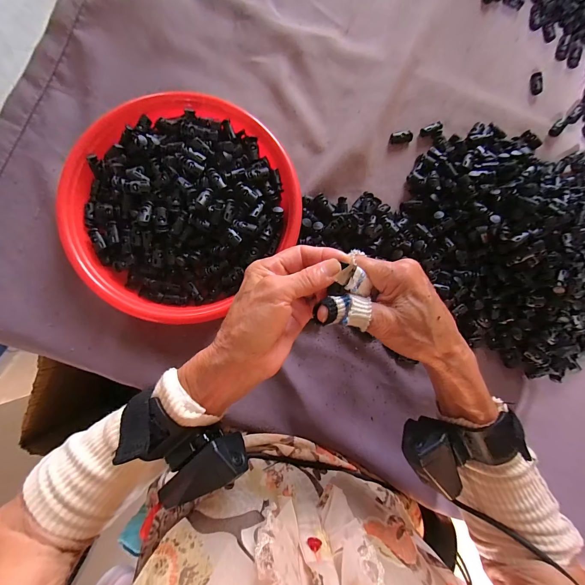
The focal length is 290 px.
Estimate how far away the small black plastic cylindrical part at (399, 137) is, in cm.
36.8
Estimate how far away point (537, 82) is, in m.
0.390
